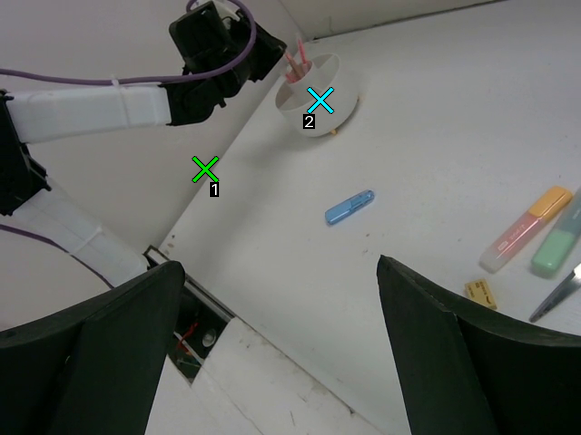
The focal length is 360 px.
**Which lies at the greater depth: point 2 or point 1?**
point 1

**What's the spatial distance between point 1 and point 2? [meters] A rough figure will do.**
0.42

